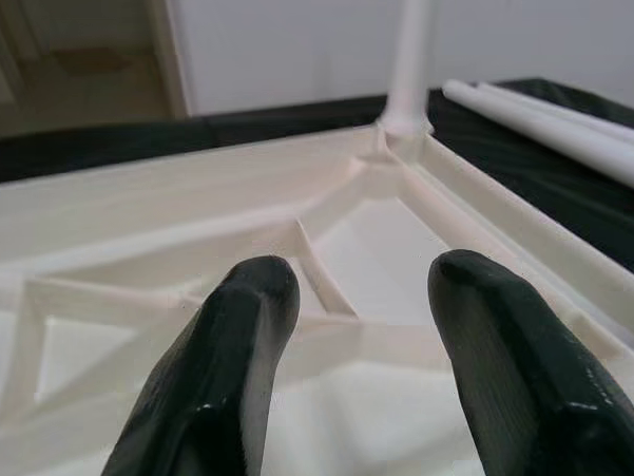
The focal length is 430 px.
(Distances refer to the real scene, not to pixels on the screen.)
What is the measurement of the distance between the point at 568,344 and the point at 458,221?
0.701 ft

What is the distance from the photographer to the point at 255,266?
89 mm

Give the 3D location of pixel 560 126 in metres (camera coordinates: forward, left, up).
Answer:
(0.440, -0.252, 0.116)

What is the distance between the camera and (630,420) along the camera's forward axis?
58 millimetres

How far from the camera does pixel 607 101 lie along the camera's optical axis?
23.21 inches

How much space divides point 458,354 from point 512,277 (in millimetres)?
19

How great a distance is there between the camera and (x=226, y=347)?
62mm

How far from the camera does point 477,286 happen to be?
0.255 feet

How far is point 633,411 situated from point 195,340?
63 mm

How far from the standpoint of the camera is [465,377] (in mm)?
81

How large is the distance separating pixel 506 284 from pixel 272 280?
4.3cm

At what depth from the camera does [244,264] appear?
9.0 cm

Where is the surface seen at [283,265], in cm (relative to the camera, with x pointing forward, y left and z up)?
(9.4, 0.7, -0.6)

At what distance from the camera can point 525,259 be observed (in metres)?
0.260

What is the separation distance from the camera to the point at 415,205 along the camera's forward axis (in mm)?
306

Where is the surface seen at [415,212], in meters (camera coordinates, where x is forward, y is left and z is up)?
(0.304, -0.069, 0.018)

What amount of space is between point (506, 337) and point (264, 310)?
0.039m

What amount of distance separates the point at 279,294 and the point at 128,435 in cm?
3.4
